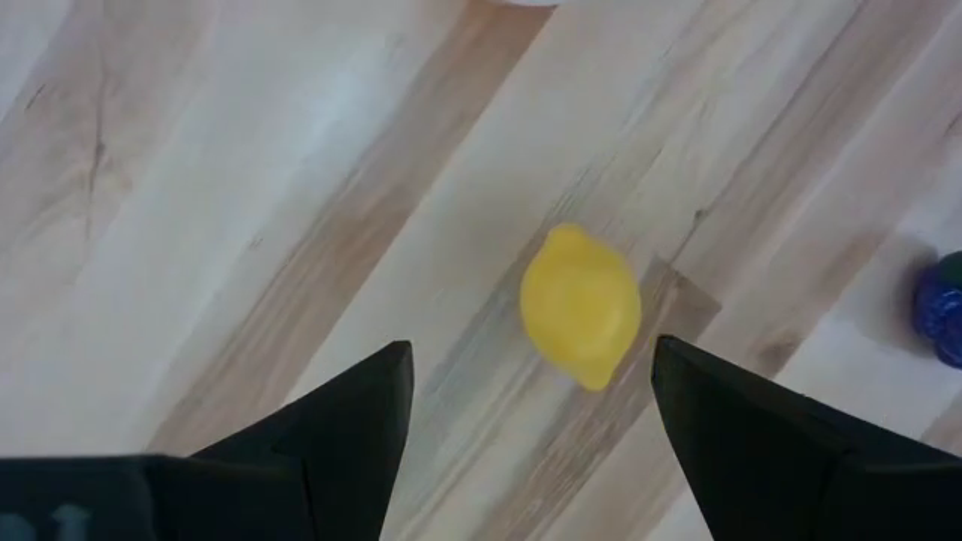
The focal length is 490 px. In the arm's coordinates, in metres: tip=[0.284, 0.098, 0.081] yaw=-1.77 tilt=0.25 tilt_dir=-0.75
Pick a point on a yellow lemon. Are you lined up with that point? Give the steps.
Yellow lemon: pixel (579, 286)
Spot straight below the gripper: (481, 294)
Error right in the image ≈ 0.027 m
Error up in the image ≈ 0.008 m
Image right, in the arm's axes = (cos(yaw), sin(yaw)) = (cos(-1.77), sin(-1.77)) = (-0.198, -0.980)
Image up, in the arm's axes = (-sin(yaw), cos(yaw)) = (0.980, -0.198)
Move = error right × image right + error up × image up = 0.027 × (-0.198, -0.980) + 0.008 × (0.980, -0.198) = (0.002, -0.028) m
Goal = tip + move = (0.284, 0.098) + (0.002, -0.028) = (0.286, 0.070) m
Length of the move = √(0.002² + (-0.028)²) = 0.028 m
Lined up (within 0.02 m)? 0.028 ≥ 0.02, so no
